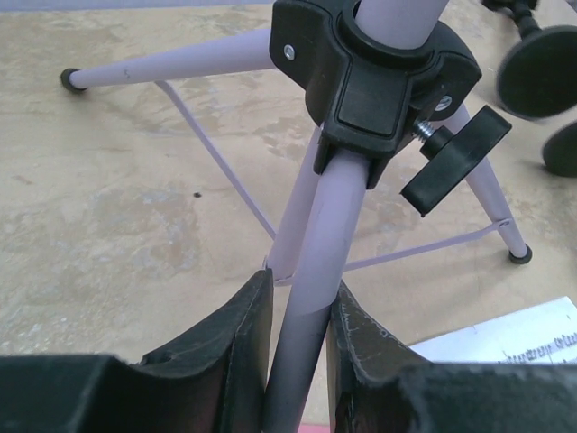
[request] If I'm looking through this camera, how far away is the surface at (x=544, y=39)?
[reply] Looks like 39.0 centimeters.
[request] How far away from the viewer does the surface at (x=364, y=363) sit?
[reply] About 6.8 centimeters.
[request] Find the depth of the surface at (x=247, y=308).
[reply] The camera is 10.5 centimeters from the surface at (x=247, y=308).
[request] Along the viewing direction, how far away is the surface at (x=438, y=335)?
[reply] Depth: 31.1 centimeters.
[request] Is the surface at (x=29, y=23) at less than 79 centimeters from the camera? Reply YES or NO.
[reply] YES.
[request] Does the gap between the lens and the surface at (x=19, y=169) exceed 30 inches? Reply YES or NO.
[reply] NO.
